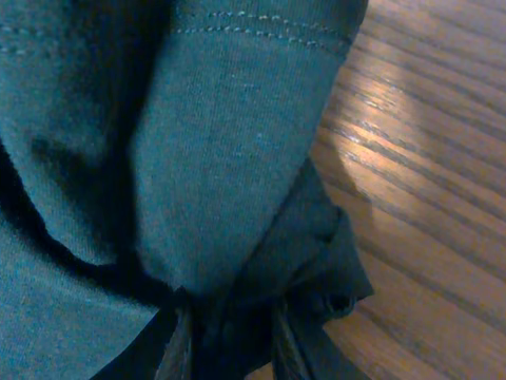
For the fingers to line up with the cloth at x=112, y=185, the hand should shift 36 millimetres to the left.
In the pointing direction, the distance still to close between the jaws and the cloth is 19 millimetres.
Viewed through the wrist-mounted camera, the cloth is displaced vertically from the gripper's boresight by 30 millimetres up.
